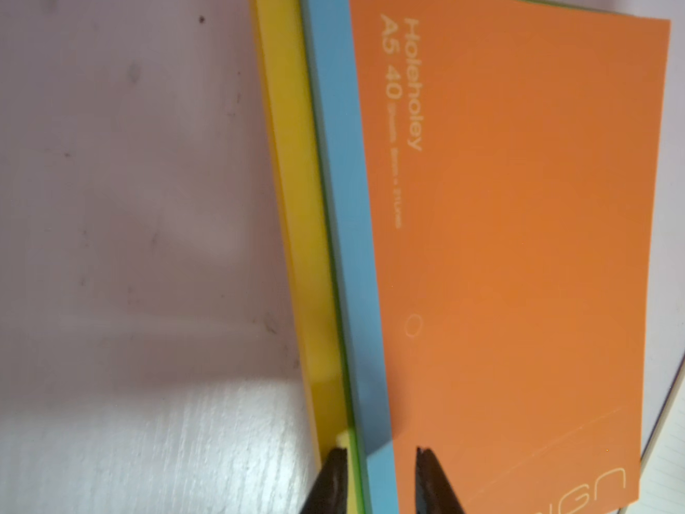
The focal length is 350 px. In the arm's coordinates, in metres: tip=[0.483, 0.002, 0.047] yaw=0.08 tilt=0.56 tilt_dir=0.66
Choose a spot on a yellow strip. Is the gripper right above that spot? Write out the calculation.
Yellow strip: pixel (326, 397)
Where the gripper would land: (372, 460)
Gap right in the image ≈ -0.012 m
Gap up in the image ≈ 0.021 m
Image right, in the arm's axes = (cos(yaw), sin(yaw)) = (cos(0.08), sin(0.08)) = (0.997, 0.080)
Image up, in the arm's axes = (-sin(yaw), cos(yaw)) = (-0.080, 0.997)
Move = gap right × image right + gap up × image up = -0.012 × (0.997, 0.080) + 0.021 × (-0.080, 0.997) = (-0.014, 0.020) m
Goal = tip + move = (0.483, 0.002) + (-0.014, 0.020) = (0.469, 0.022) m
Distance to move = √((-0.014)² + 0.020²) = 0.024 m
Lined up (within 0.02 m)? 0.024 ≥ 0.02, so no
